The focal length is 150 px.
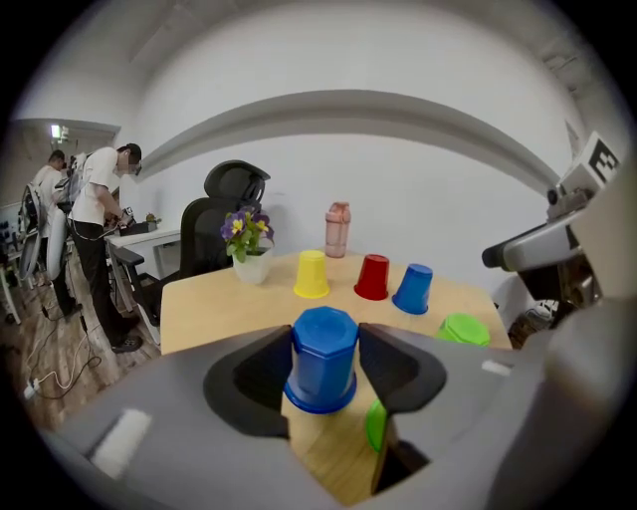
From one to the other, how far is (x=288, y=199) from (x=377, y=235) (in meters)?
0.53

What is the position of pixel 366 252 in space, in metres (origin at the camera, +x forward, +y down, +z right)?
(0.779, -0.007, 0.247)

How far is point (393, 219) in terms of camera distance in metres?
0.71

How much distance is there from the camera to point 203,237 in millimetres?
453

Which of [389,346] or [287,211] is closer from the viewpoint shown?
[389,346]

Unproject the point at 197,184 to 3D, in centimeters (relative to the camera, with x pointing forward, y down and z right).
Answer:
(90.5, -53.8, -95.5)

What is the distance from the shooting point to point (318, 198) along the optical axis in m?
0.77

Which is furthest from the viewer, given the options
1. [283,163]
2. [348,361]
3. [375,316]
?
[283,163]

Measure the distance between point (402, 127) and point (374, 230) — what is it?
22.96 inches

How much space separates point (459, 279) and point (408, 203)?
0.54m

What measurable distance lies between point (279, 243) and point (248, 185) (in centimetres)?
39.6

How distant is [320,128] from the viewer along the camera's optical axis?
0.67m

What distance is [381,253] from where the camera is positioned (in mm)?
762

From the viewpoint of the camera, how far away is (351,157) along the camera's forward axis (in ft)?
2.23

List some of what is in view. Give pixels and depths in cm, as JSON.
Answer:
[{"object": "blue cup", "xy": [324, 359], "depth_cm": 7.7}]

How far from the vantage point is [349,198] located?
73.5 centimetres

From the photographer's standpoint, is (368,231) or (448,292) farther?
(368,231)

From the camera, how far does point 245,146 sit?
76.7 cm
